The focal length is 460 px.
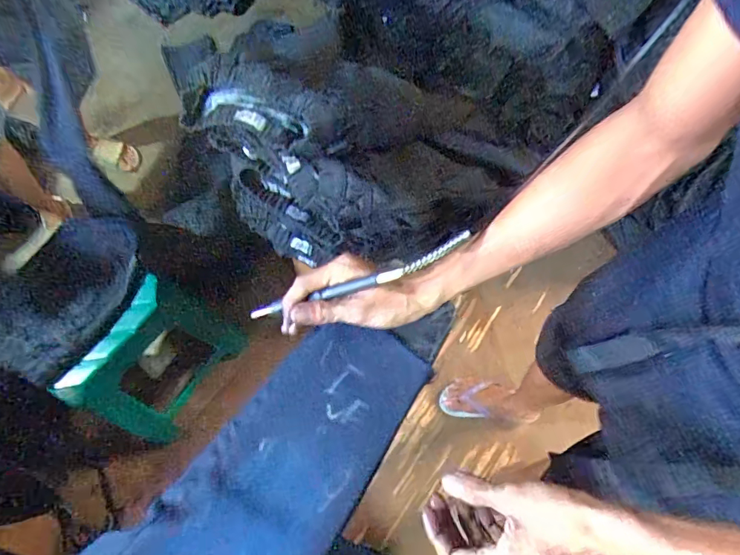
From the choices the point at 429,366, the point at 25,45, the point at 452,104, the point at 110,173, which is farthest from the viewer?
the point at 110,173

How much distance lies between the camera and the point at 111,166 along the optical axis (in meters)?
1.51

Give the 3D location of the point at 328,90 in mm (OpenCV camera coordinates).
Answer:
(-59, -265, 655)

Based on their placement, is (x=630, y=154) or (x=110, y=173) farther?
(x=110, y=173)

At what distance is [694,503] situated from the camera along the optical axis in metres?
0.45

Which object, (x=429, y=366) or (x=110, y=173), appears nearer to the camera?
(x=429, y=366)

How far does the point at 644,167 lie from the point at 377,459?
35.2 cm

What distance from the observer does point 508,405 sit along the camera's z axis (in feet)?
4.12

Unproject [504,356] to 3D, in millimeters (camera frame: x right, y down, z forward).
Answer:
(413, 242, 1415)

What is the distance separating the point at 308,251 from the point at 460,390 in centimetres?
63.3

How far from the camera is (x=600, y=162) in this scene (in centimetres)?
39.5

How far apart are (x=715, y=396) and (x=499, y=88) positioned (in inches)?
18.52

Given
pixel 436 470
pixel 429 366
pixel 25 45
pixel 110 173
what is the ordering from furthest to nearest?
pixel 110 173 → pixel 436 470 → pixel 25 45 → pixel 429 366

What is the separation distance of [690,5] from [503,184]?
356mm

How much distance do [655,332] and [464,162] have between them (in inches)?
15.84

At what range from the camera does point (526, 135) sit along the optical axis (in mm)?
754

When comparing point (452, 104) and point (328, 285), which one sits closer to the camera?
point (328, 285)

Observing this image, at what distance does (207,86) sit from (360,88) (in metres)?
0.29

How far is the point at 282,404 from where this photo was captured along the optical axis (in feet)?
1.52

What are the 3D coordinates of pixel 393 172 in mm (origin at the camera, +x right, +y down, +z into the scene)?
(36, -163, 714)

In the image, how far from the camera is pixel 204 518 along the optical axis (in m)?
0.42

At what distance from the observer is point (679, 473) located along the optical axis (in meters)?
0.46

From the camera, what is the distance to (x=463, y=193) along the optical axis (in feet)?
2.59
